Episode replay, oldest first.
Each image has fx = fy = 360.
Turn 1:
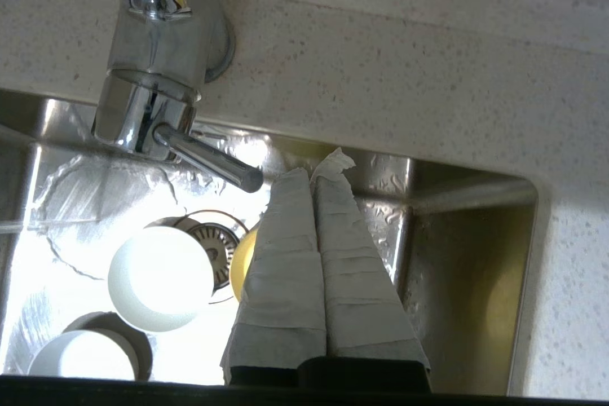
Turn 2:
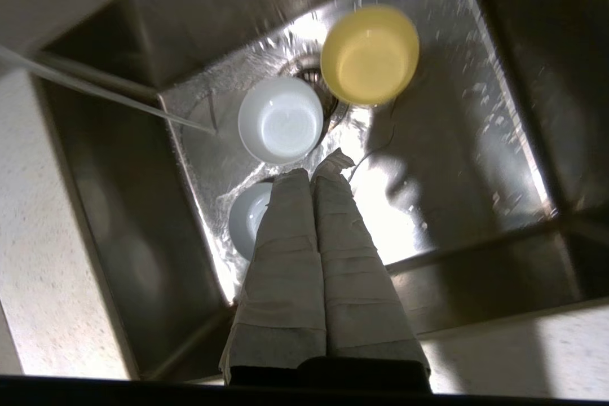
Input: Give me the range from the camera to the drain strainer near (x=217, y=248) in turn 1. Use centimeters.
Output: 44.8
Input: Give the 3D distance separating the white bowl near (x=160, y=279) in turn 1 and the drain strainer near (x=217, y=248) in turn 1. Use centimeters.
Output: 7.9
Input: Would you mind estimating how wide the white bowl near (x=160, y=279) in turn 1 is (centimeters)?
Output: 12.1
